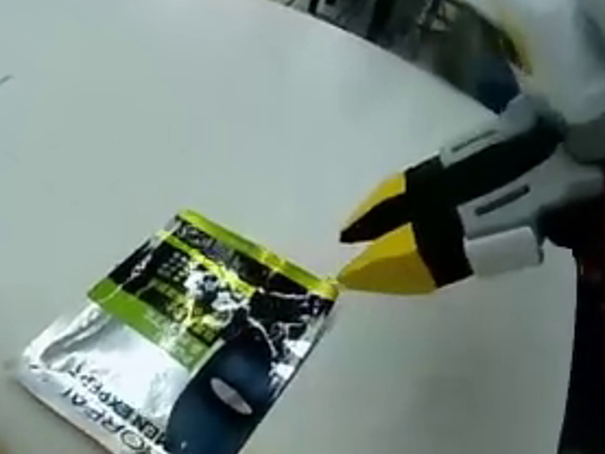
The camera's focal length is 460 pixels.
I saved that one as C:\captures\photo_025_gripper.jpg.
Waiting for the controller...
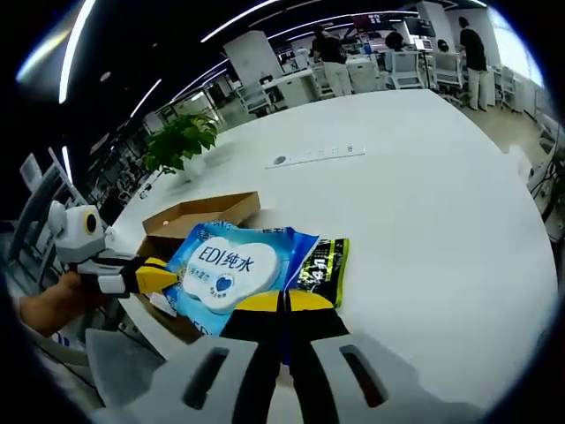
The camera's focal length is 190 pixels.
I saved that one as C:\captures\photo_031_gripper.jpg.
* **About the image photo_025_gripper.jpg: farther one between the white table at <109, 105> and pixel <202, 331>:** the white table at <109, 105>
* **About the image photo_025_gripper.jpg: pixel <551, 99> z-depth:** 6.2 inches
